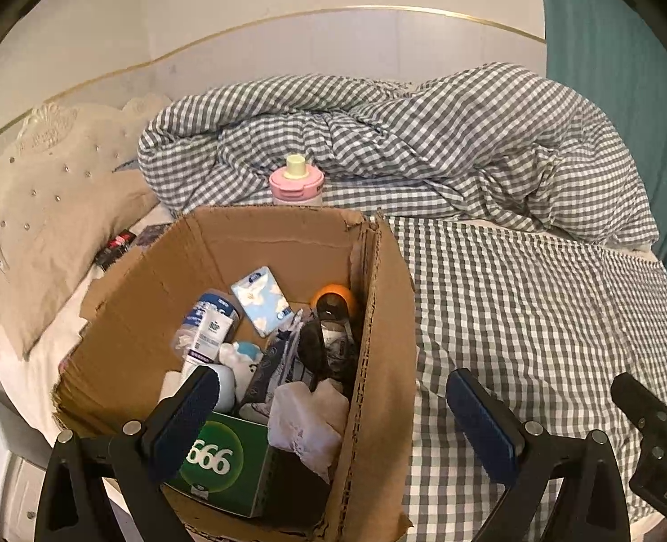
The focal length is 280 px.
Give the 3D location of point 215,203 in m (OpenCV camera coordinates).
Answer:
(-0.236, -0.139, 0.512)

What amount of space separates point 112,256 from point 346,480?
2.185 ft

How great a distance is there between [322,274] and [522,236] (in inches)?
16.01

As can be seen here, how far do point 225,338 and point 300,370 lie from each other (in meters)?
0.10

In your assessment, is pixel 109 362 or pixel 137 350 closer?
pixel 109 362

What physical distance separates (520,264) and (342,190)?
344mm

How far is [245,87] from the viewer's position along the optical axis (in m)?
0.42

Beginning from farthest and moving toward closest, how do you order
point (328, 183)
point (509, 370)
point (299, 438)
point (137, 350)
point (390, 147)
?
point (328, 183)
point (390, 147)
point (509, 370)
point (137, 350)
point (299, 438)

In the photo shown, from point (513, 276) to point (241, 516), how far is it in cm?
46.2

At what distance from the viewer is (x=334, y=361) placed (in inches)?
8.94

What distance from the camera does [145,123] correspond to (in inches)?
39.66

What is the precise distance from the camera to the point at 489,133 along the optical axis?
0.37m

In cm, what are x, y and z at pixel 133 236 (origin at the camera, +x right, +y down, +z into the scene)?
(-47.8, -9.1, 53.6)

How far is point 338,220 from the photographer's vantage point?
0.27m

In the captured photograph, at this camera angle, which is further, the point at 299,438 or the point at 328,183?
the point at 328,183

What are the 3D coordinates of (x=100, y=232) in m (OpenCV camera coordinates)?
(-0.583, -0.110, 0.505)

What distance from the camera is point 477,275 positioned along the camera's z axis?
0.39 m

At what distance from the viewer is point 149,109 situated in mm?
1021

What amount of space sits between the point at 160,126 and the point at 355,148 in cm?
37.7

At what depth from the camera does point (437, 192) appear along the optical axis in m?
0.48

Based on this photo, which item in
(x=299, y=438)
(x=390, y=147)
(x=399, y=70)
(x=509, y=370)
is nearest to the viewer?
(x=299, y=438)

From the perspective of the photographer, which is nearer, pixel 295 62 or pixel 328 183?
pixel 328 183

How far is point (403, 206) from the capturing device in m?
0.49
